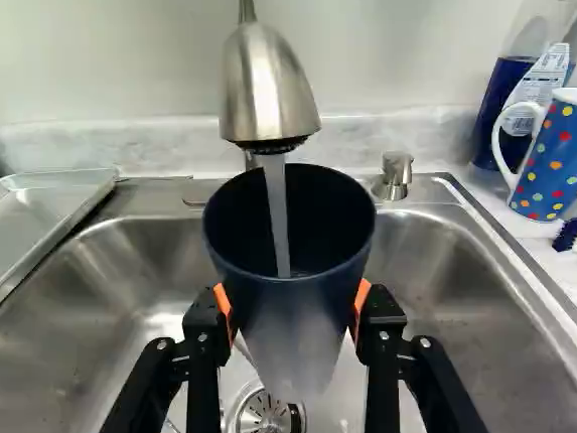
- what's the real distance the spot at 259,77 to the round drain at 265,425
Answer in centimeters.
= 42.3
- In this picture, how far from the camera is the spot at 417,139 in centimeters?
= 41.1
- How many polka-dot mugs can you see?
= Just one.
- the depth at the spot at 25,269 in centimeters?
= 26.4
- Does the gap between the lens and the round drain at 265,425 exceed 14 centimetres? Yes or no?
= Yes.
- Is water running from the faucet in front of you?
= Yes, it is.
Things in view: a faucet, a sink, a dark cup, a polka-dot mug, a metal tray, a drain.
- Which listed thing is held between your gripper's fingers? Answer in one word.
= Cup
